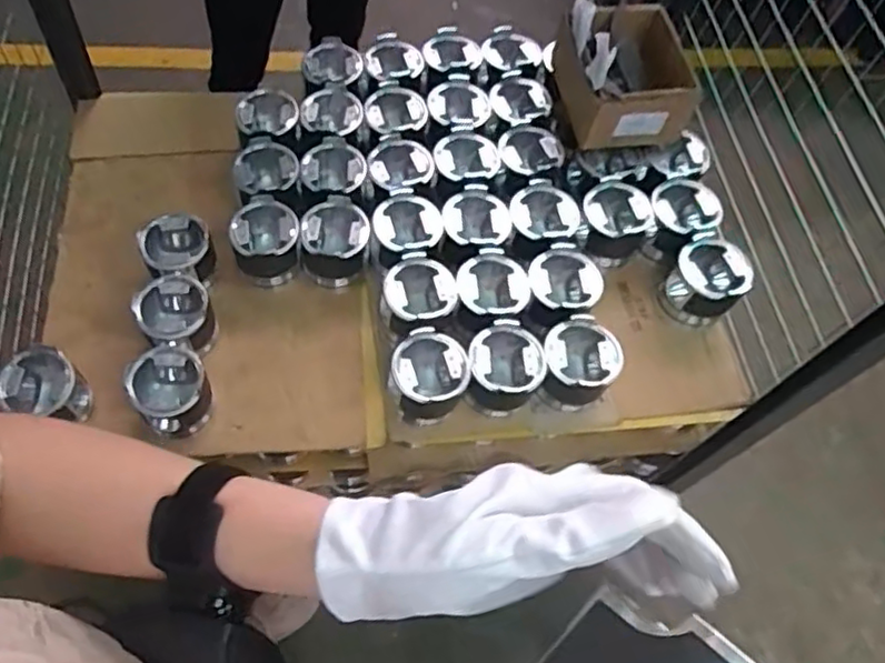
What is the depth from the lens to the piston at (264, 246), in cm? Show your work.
Opposite edges: (264, 196), (264, 285)
Actual span across the view: about 13.1 cm
Span in pixels = 285 - 196 = 89 px
Focal length: about 710 px
Depth = focal length * actual span / span in pixels = 710 * 13.1 / 89 = 104.5 cm
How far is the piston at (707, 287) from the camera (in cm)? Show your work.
Opposite edges: (669, 315), (738, 246)
Actual span across the view: about 13.9 cm
Span in pixels = sqrt((738 - 669)^2 + (315 - 246)^2) = 98 px
Depth = focal length * actual span / span in pixels = 710 * 13.9 / 98 = 100.7 cm
